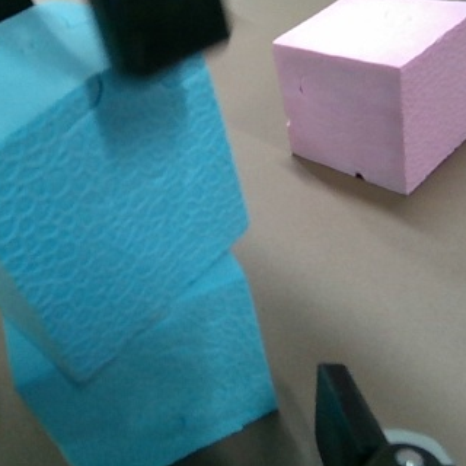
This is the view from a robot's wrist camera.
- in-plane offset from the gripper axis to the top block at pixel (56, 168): left 1.7 cm, then up 6.6 cm
